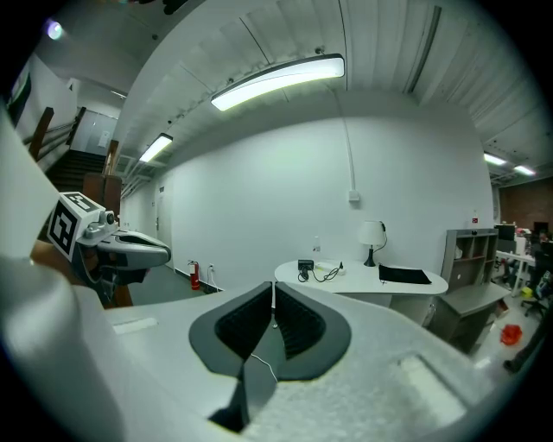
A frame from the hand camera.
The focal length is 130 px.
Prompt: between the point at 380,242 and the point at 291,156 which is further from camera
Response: point at 291,156

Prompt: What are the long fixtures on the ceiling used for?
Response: Lighting the room.

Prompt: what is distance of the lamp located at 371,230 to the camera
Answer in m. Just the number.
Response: 0.84

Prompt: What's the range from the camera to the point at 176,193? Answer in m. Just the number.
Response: 2.16

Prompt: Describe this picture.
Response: A wide fisheye view from a gripper shows a white-walled room with a lamp on a white table, a grey cabinet, a staircase on the left and another device with a black-and-white marker.

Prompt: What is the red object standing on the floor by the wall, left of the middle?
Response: It is a fire extinguisher.

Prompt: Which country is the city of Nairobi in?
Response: Nairobi is in Kenya.

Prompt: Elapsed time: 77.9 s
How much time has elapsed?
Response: The elapsed time is 77.9 seconds.

